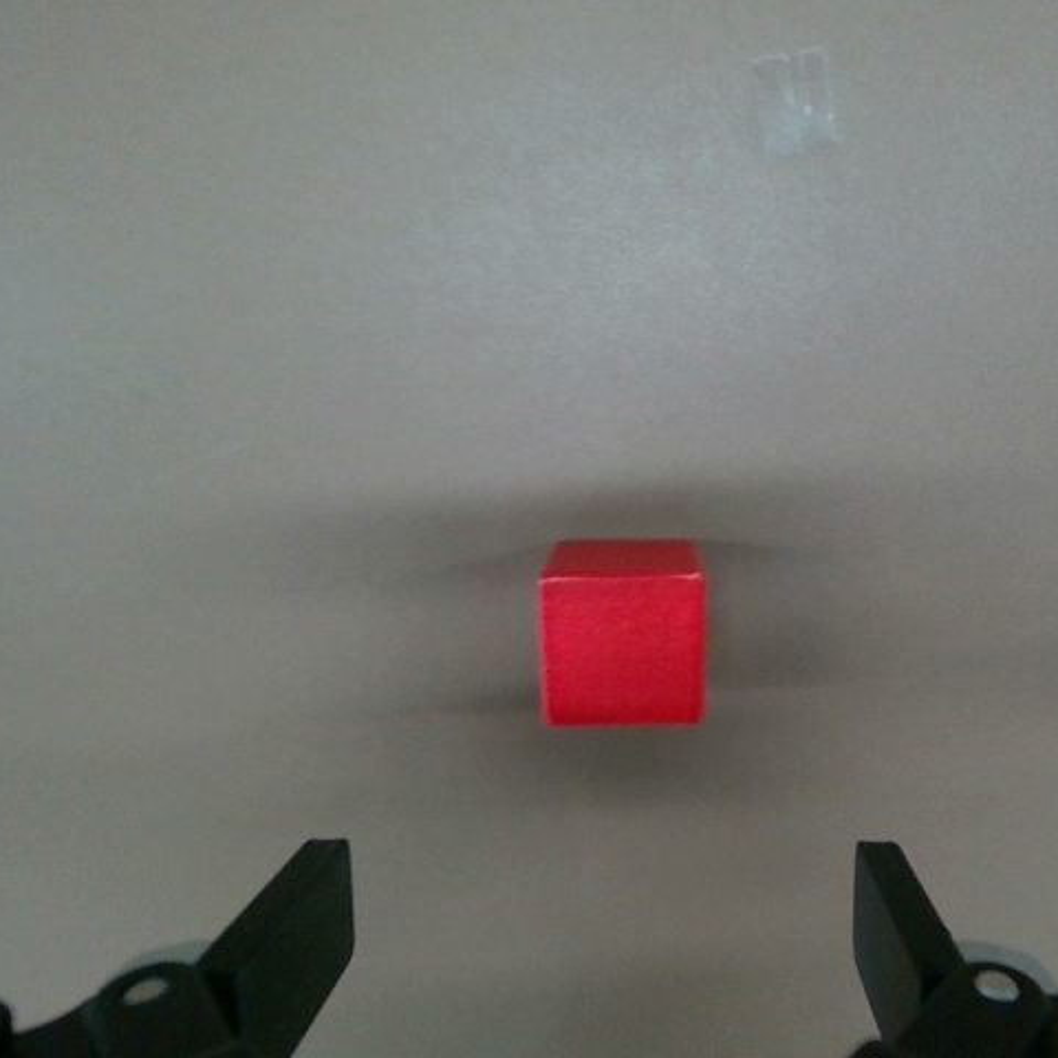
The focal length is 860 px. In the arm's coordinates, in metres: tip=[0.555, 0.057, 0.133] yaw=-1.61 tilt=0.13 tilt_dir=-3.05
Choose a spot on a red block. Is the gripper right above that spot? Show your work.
Red block: pixel (620, 600)
Going straight down, the gripper lands at: (618, 683)
Error right in the picture ≈ 0.001 m
Error up in the picture ≈ 0.025 m
Picture right, in the arm's axes = (cos(yaw), sin(yaw)) = (cos(-1.61), sin(-1.61)) = (-0.039, -0.999)
Picture up, in the arm's axes = (-sin(yaw), cos(yaw)) = (0.999, -0.039)
Move = error right × picture right + error up × picture up = 0.001 × (-0.039, -0.999) + 0.025 × (0.999, -0.039) = (0.025, -0.002) m
Goal = tip + move = (0.555, 0.057) + (0.025, -0.002) = (0.580, 0.055) m
Distance to move = √(0.025² + (-0.002)²) = 0.025 m
Lined up (within 0.02 m)? 0.025 ≥ 0.02, so no
